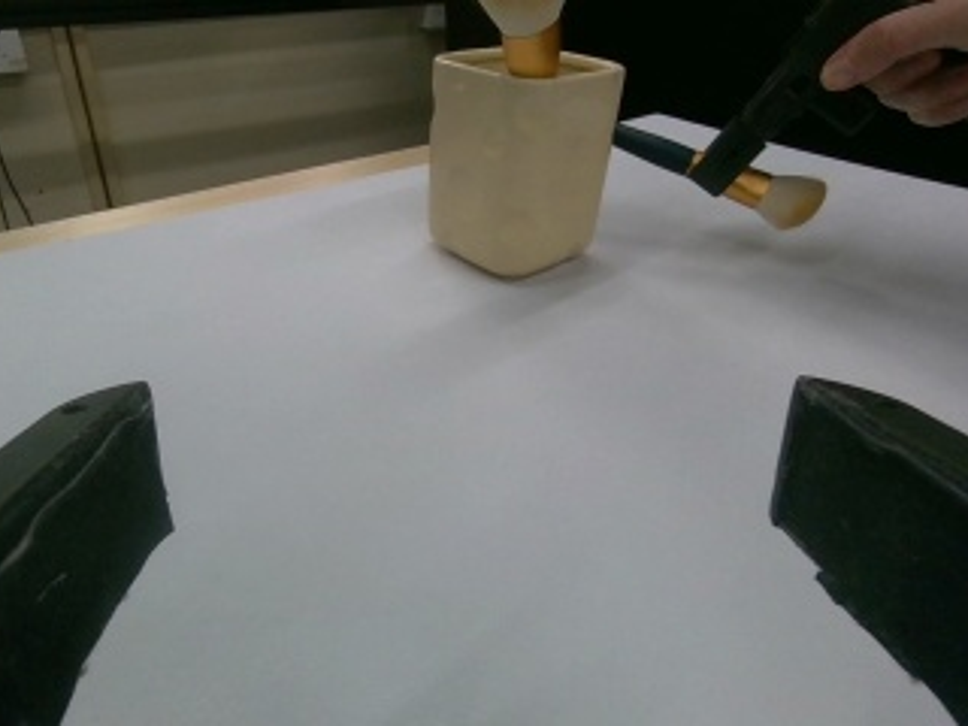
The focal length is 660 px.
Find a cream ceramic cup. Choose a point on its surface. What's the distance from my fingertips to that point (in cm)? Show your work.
Where the fingertips would meet: pixel (459, 406), depth ≈ 11.4 cm
Cream ceramic cup: pixel (521, 128), depth ≈ 32.1 cm
Forward = object depth - fingertip depth = 32.1 - 11.4 = 20.7 cm
Right of the fingertips ≈ 4.8 cm
Down from the fingertips ≈ -12.3 cm
Total distance = √(forward² + right² + down²) = √(20.7² + 4.8² + (-12.3)²) = 24.6 cm
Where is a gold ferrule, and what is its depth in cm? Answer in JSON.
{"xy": [533, 52], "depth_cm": 30.2}
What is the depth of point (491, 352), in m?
0.312
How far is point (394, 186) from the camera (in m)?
0.502
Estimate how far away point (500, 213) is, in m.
0.348
